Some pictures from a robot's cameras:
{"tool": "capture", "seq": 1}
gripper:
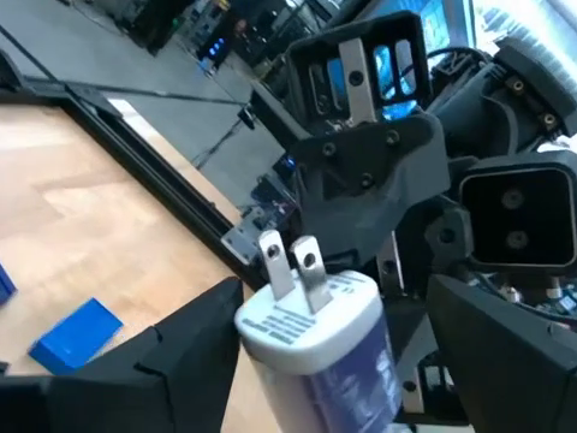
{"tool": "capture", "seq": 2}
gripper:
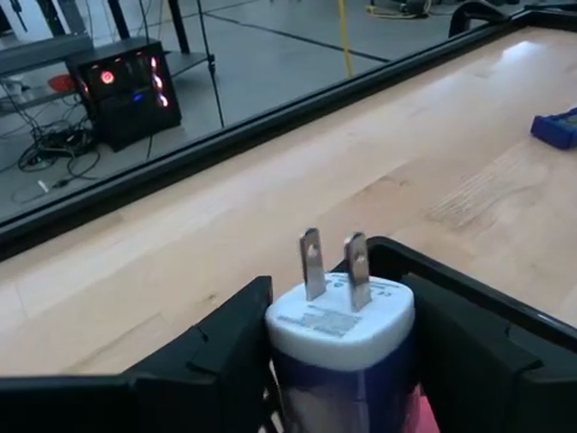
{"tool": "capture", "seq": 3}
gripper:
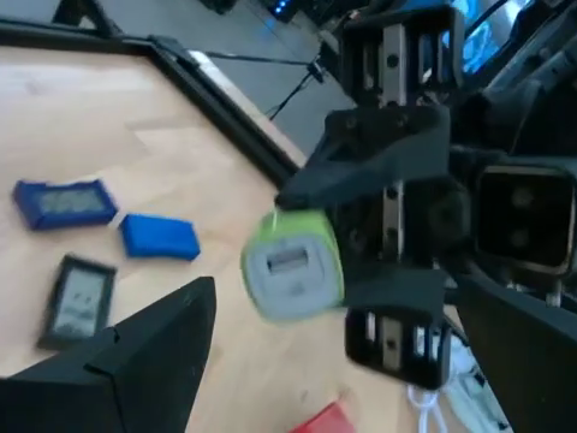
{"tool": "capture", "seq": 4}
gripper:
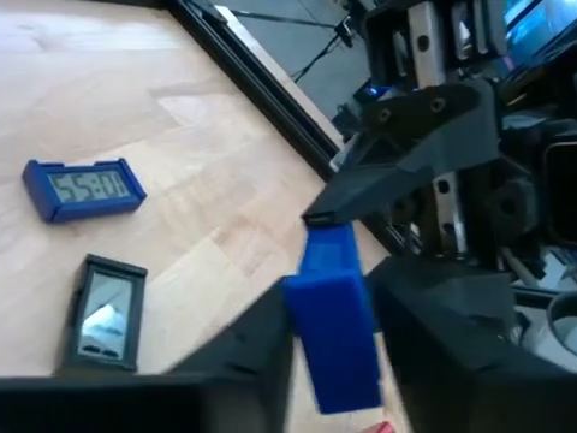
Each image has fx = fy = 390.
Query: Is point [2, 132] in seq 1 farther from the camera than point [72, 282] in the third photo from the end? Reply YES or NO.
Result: YES
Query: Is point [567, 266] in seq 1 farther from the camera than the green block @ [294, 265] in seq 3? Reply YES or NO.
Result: YES
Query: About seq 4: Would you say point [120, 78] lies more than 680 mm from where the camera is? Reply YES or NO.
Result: NO
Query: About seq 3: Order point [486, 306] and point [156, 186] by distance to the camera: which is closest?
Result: point [486, 306]
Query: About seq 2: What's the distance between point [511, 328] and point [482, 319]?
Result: ~6 mm
